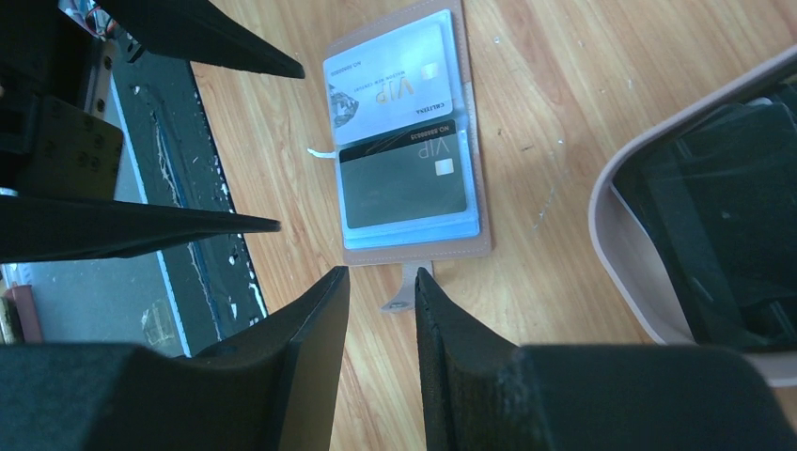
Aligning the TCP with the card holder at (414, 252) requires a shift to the right.
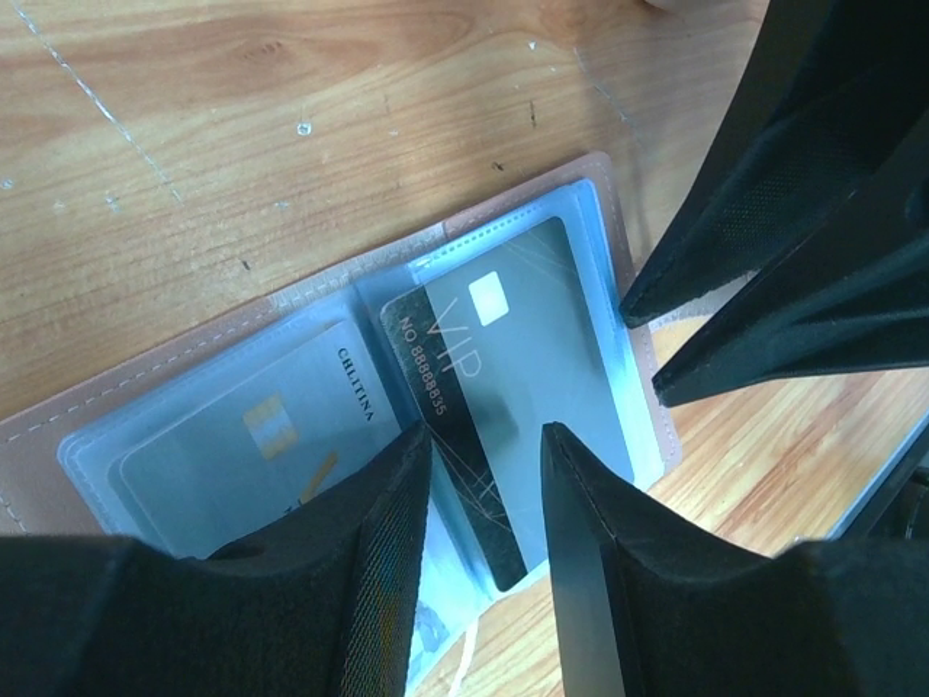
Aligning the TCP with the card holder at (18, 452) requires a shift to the left.
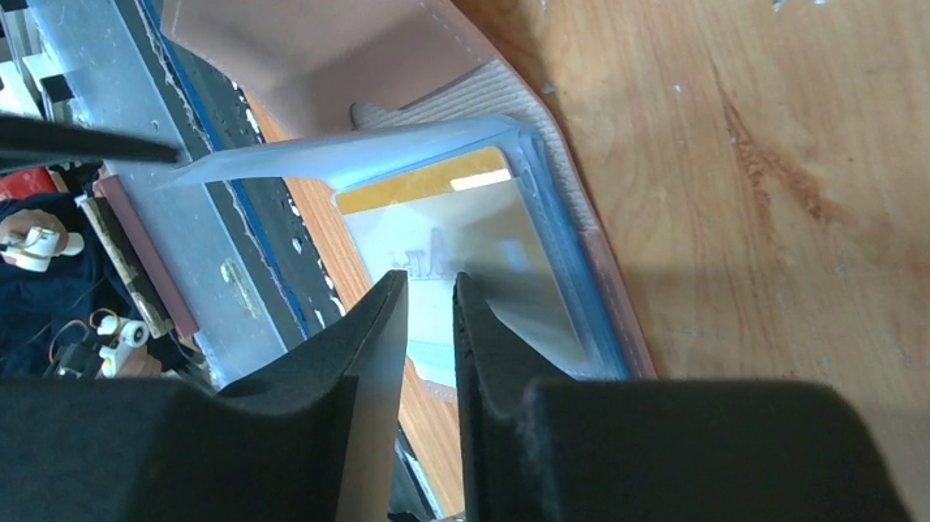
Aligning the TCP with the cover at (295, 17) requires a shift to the left.
